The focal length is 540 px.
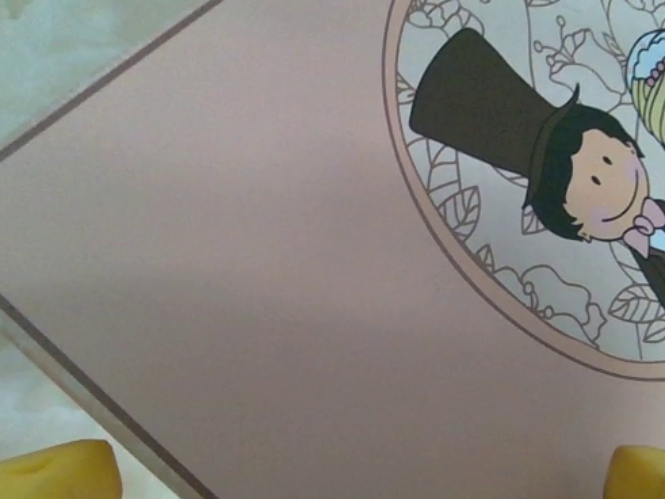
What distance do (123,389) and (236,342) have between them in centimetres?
3.6

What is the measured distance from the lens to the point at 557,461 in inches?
7.12

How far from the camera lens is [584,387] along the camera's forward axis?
19.2cm

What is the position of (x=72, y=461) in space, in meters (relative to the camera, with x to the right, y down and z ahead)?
(-0.041, 0.033, 0.084)

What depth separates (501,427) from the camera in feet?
0.587

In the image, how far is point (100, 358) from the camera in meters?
0.162

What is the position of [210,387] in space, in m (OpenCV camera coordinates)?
(-0.038, 0.043, 0.166)

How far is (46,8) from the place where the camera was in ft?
0.602

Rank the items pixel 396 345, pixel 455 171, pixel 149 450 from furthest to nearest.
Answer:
1. pixel 455 171
2. pixel 396 345
3. pixel 149 450

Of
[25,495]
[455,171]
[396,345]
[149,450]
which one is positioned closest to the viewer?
[25,495]

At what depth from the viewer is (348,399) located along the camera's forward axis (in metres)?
0.171

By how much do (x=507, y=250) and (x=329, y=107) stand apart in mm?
85

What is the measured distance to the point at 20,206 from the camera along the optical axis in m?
0.167

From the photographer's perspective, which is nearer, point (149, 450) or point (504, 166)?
point (149, 450)

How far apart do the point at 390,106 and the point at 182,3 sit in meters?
0.083

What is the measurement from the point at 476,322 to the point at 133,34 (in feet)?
0.509

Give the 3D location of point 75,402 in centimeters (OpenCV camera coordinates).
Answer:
(-7.6, 4.5, 15.7)

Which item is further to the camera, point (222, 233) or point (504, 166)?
point (504, 166)

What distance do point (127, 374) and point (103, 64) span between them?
0.337 ft

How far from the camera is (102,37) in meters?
0.185

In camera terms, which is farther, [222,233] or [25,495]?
[222,233]

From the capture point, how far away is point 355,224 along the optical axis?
18.9 cm

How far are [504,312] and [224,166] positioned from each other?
0.369 ft
